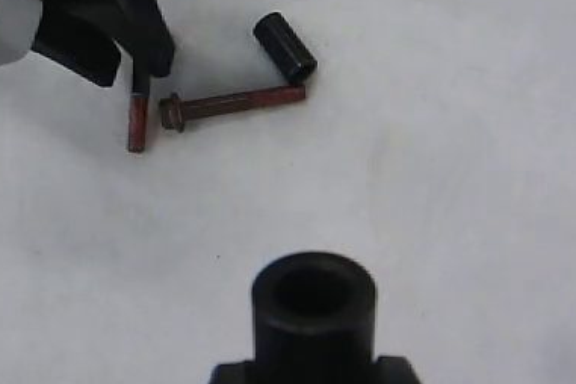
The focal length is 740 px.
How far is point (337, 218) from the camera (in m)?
0.365
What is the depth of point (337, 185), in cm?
37.0
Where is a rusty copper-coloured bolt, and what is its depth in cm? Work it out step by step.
Position in the image: (177, 112)
Edge pixels: (161, 114), (285, 105)
Size in the image = √((285 - 161)² + (114 - 105)²) = 124 px
Actual size ≈ 6.3 cm
Depth = focal length × actual size / size in the image = 740 × 6.3 / 124 = 37.6 cm
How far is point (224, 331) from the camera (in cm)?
36.0
